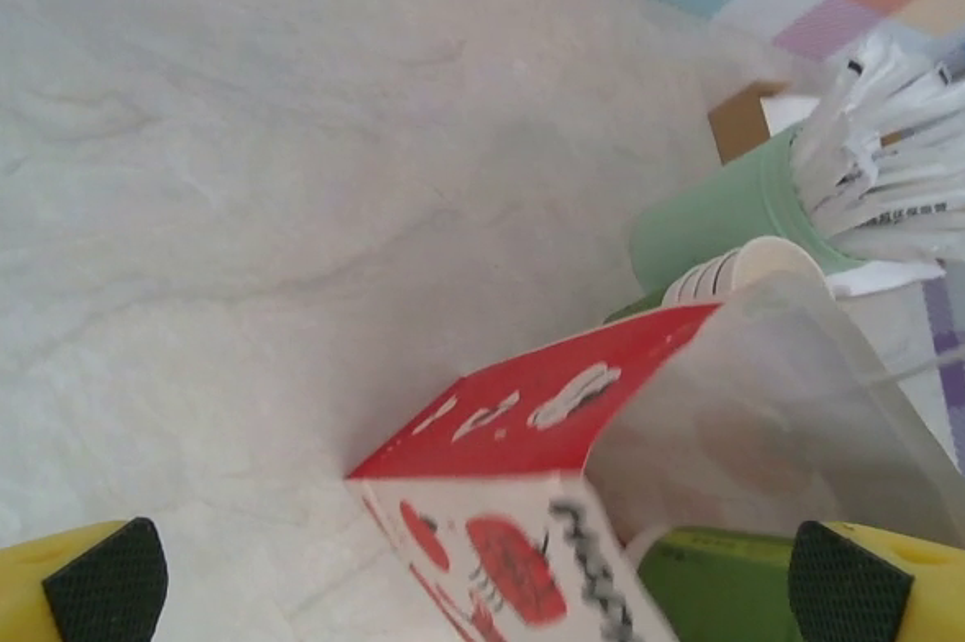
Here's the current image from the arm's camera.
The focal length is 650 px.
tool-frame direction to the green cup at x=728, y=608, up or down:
down
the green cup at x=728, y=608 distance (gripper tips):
7.1 in
